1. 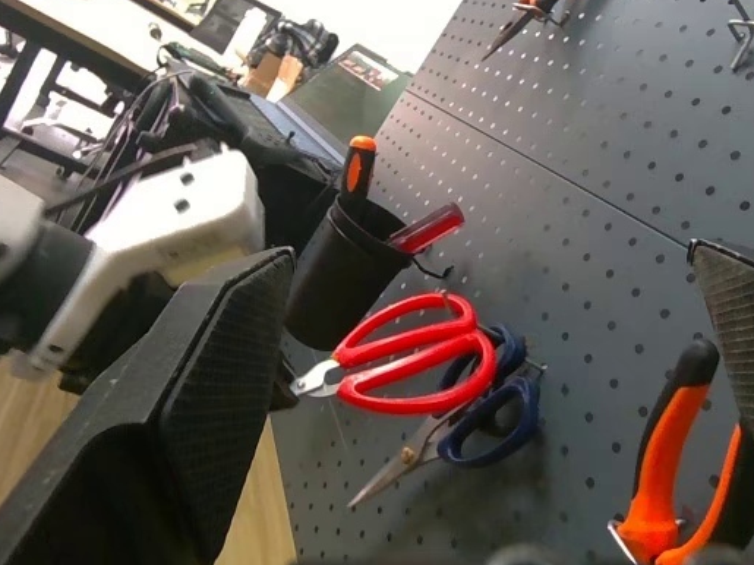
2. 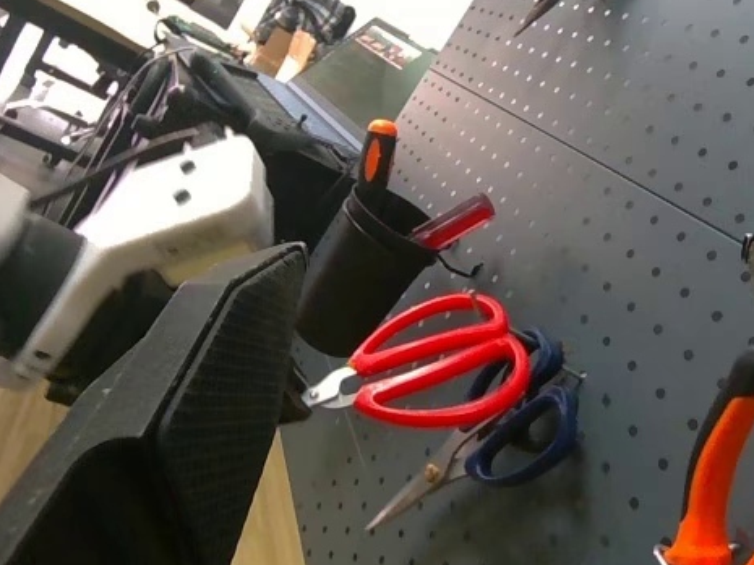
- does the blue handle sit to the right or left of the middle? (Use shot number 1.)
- Right.
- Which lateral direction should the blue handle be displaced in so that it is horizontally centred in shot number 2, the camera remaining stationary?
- Left.
